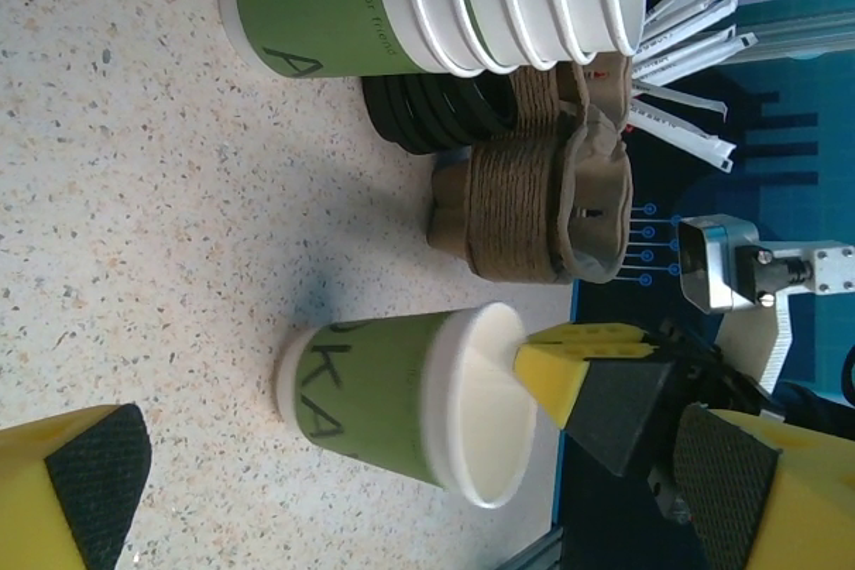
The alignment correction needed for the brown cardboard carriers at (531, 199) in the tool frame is 7.7 cm to the right and 7.1 cm down.
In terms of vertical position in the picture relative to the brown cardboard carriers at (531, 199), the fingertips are further down.
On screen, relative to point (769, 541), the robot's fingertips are higher.
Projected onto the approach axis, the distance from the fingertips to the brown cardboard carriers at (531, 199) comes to 26.4 cm.
